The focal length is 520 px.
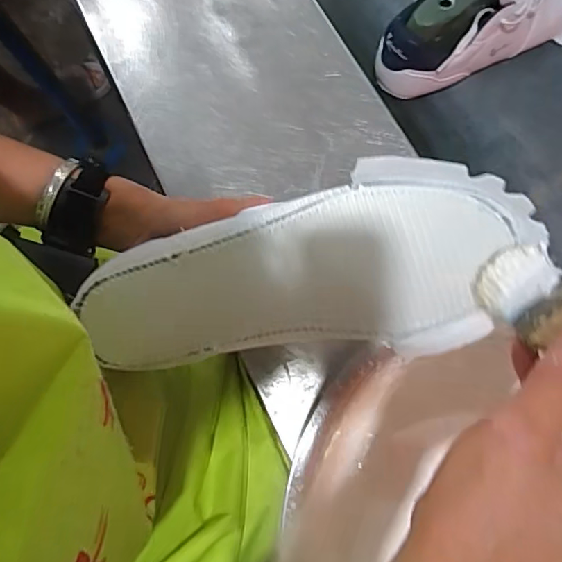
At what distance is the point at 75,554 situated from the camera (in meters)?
0.230

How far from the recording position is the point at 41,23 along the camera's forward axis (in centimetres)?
131.6

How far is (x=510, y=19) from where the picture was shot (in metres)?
0.486

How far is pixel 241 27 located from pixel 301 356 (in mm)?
356

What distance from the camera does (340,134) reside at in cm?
52.3

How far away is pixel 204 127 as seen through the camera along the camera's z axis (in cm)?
52.3

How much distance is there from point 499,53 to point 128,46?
399mm

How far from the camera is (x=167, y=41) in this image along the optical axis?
0.535 meters

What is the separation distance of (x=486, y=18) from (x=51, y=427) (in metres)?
0.499

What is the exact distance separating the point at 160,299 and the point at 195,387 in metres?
0.164

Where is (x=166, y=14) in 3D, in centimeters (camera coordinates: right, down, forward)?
(-13.0, -30.3, 54.0)

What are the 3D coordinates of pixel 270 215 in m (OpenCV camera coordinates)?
(-0.008, -0.041, 0.311)

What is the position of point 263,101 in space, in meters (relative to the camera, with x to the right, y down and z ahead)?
(-0.020, -0.193, 0.532)

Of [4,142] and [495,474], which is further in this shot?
[4,142]

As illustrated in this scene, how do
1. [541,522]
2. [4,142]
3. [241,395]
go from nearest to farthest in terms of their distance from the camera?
[541,522], [4,142], [241,395]

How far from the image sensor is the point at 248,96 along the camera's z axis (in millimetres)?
532

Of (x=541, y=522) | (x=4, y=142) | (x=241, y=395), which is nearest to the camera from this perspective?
(x=541, y=522)

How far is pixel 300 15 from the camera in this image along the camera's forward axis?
0.539 meters

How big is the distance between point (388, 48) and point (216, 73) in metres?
0.181

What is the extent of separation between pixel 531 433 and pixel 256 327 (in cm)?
15.9

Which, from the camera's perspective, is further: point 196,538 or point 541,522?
point 196,538

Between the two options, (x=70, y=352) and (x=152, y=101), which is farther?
(x=152, y=101)

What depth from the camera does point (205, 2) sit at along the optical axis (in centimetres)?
54.3
